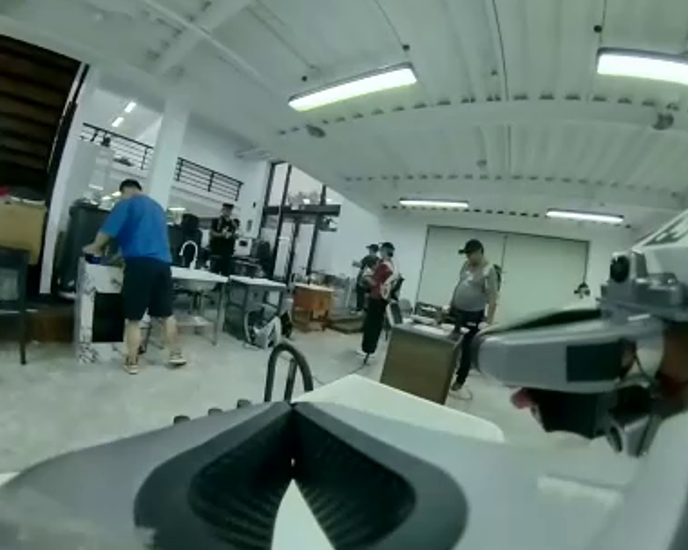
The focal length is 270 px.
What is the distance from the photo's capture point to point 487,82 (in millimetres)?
1978

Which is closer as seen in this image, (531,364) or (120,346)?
(531,364)

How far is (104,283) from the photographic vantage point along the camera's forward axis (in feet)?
5.170

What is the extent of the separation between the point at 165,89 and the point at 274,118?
4.513ft

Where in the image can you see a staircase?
(20, 120)

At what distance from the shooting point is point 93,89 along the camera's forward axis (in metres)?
1.686

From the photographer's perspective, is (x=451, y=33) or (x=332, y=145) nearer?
(x=451, y=33)

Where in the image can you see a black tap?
[286, 369]

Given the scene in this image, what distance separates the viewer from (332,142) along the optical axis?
3539 millimetres

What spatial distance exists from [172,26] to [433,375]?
3.422 metres

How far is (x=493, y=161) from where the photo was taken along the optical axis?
11.049 ft

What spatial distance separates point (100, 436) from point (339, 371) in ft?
7.905

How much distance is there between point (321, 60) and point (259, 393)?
288.6cm

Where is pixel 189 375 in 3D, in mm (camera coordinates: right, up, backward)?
(-1246, -859, -1967)

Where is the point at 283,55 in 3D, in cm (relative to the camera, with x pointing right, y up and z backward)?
(-44.7, 192.1, -194.4)

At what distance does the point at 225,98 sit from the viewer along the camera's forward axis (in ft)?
8.609

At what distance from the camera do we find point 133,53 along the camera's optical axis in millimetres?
1671

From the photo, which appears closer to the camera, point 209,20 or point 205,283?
point 209,20

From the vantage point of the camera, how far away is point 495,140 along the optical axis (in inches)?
113.06
